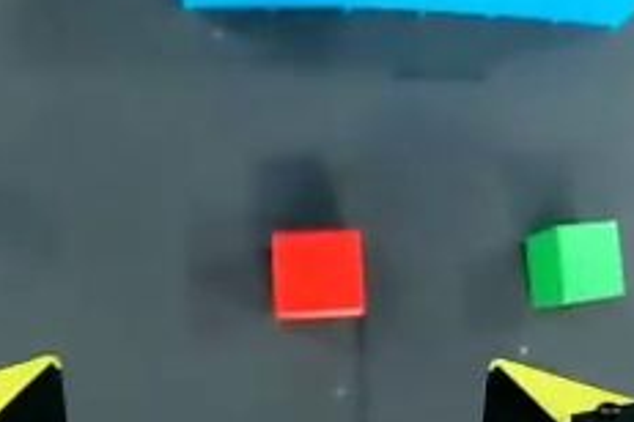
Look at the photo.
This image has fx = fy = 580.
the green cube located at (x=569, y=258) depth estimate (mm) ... 197
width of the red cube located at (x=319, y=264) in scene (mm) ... 31
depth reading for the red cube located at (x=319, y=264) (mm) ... 195
